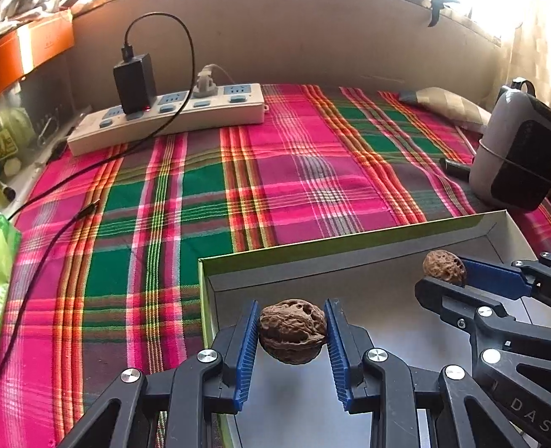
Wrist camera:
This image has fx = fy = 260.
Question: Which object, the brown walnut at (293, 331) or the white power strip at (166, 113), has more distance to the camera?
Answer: the white power strip

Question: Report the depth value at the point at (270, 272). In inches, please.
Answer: ~5.6 inches

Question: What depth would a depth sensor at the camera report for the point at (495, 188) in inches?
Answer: ~7.5 inches

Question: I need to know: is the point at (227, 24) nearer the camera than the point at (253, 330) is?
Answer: no

